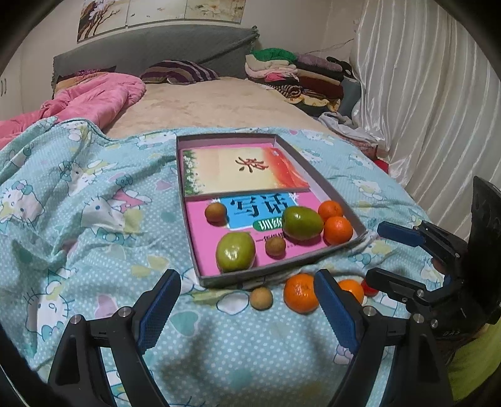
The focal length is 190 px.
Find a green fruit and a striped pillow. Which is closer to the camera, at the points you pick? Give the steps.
Green fruit: pixel (235, 250), depth ≈ 17.6 cm
Striped pillow: pixel (176, 72), depth ≈ 101.5 cm
Compare the depths: 17.6 < 101.5
Closer: green fruit
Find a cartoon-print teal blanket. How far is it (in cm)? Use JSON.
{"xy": [93, 225], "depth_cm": 18.8}
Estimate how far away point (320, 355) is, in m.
0.14
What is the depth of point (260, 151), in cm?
37.8
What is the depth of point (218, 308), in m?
0.17
